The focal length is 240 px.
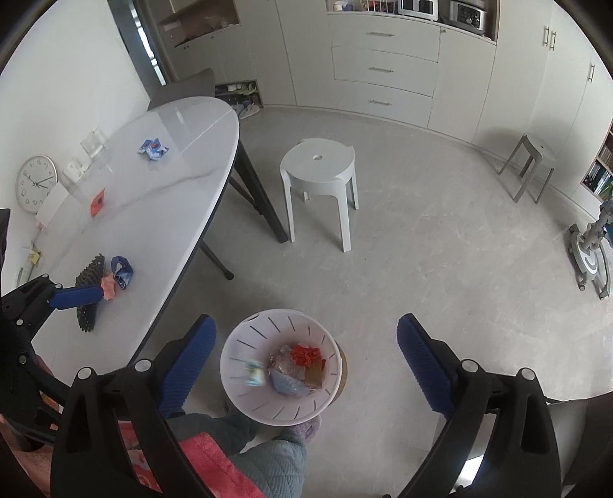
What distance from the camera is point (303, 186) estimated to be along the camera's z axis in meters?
0.841

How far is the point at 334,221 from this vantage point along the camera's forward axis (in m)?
1.224

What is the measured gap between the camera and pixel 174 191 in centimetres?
40.0

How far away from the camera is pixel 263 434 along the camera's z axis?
29.58 inches

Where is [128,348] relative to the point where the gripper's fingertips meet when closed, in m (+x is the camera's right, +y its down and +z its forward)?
(-0.262, 0.105, 0.124)

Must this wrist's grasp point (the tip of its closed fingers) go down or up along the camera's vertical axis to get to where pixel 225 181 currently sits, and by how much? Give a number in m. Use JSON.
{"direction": "up", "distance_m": 0.164}

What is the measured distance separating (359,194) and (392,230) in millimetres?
302

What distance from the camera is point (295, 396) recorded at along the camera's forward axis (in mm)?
556

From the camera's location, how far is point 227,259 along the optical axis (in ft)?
3.922

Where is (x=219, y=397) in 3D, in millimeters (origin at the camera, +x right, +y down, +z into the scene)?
(-380, 640, 846)

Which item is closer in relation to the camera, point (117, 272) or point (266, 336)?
point (117, 272)

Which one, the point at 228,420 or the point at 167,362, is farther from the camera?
the point at 228,420

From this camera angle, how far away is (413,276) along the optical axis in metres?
1.015

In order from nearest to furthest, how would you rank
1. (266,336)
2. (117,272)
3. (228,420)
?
1. (117,272)
2. (266,336)
3. (228,420)

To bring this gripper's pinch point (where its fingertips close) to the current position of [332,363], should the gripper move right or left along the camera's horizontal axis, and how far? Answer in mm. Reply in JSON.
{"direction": "right", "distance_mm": 60}

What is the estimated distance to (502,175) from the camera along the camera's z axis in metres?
1.265

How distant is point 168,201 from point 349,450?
1.026 m

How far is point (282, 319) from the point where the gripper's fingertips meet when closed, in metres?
0.411

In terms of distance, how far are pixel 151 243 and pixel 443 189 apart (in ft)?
4.904

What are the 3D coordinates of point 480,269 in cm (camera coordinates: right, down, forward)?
(90.1, 8.6, 97.4)

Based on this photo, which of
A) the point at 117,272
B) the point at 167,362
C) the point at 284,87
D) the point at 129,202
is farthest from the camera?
the point at 284,87

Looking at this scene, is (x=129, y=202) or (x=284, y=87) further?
(x=284, y=87)

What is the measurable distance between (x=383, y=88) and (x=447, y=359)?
1.950 m

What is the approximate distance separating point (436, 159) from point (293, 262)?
4.070ft

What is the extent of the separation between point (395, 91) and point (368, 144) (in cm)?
52.7

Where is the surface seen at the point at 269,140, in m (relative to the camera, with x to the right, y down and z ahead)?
(-0.285, -0.884, 1.713)

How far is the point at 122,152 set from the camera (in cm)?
59.8
